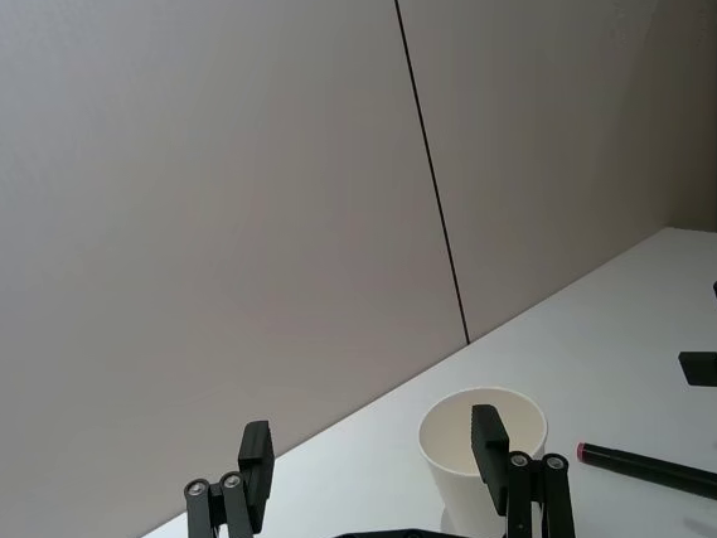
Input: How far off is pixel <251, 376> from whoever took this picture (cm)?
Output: 56.8
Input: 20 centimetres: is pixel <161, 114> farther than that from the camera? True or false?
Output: True.
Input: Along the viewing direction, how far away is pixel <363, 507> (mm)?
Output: 464
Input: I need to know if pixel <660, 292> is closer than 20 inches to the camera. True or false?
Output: False.
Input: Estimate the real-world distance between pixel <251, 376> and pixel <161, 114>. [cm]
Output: 29.6
